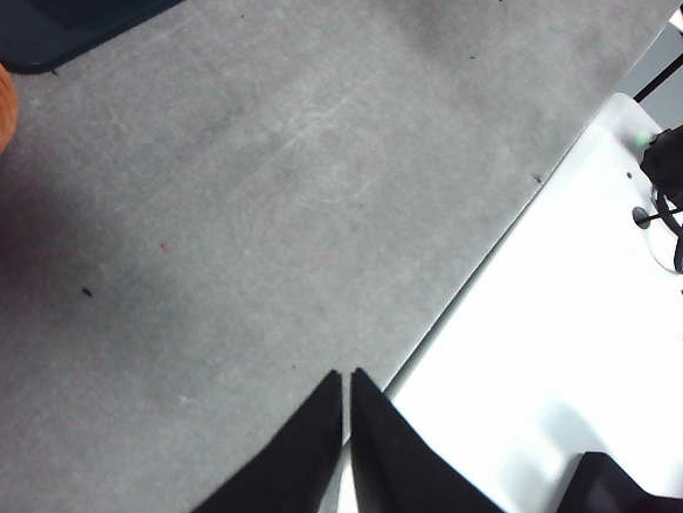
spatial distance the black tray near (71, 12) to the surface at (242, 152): 12.0 centimetres
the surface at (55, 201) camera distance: 27.3 centimetres
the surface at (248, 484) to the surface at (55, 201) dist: 24.4 centimetres
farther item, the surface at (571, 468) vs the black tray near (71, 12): the surface at (571, 468)
